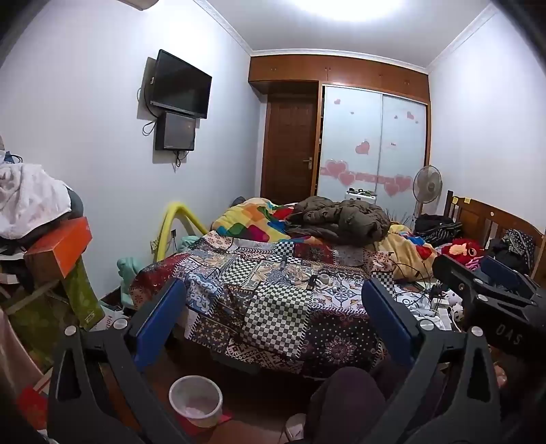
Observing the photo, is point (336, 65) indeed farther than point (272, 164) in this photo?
No

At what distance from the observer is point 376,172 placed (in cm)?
242.7

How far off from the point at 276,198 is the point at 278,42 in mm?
2471

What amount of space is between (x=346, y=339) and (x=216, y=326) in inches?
16.64

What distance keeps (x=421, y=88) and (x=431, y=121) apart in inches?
19.72

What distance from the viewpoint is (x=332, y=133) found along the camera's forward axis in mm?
2453

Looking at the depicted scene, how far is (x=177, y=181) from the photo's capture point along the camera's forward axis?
5.332 feet

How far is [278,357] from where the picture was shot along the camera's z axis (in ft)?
1.83

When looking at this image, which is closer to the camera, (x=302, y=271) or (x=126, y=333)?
(x=126, y=333)

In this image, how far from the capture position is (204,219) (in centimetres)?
213.0

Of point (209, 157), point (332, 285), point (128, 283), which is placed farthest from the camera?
point (209, 157)

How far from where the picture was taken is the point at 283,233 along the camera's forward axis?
3.999 feet

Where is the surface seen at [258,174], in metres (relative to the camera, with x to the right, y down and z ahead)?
(-0.249, -0.768, 3.484)

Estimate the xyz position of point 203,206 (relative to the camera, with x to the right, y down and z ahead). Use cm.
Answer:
(-72.4, -14.2, 208.5)

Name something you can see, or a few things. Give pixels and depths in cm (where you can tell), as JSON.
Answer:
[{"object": "patchwork bedspread", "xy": [273, 307], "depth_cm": 64.7}, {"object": "white plastic bin", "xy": [195, 400]}, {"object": "brown jacket", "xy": [341, 219], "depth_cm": 99.2}]

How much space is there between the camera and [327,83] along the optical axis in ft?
7.43

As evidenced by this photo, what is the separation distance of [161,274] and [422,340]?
31.67 inches

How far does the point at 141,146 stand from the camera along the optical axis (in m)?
1.17
